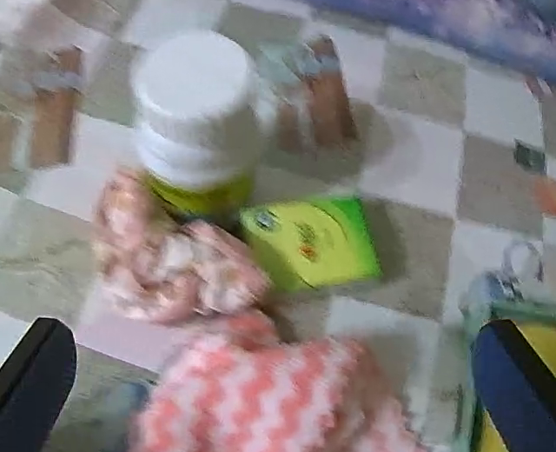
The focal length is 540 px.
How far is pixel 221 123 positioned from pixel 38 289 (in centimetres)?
14.0

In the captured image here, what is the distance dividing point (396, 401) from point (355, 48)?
23.6 cm

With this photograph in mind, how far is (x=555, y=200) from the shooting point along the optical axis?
315mm

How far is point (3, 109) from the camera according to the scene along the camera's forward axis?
0.292 meters

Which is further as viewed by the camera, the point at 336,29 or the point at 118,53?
the point at 336,29

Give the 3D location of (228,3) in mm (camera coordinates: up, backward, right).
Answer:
(163, -367, -36)

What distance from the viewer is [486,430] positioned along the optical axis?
222mm

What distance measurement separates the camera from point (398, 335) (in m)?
0.271

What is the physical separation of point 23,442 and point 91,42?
309mm

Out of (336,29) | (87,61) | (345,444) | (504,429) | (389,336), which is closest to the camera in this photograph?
(504,429)

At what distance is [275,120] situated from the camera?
324mm

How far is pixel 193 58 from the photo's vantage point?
21.0cm

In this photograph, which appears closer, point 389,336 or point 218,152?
point 218,152

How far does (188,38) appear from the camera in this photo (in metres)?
0.214

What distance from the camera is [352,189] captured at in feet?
1.005

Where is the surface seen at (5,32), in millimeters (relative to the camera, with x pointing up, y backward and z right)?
(139, -337, -201)

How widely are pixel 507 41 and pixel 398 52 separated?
86 millimetres

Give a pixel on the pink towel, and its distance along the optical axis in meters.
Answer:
[274, 443], 0.208 meters
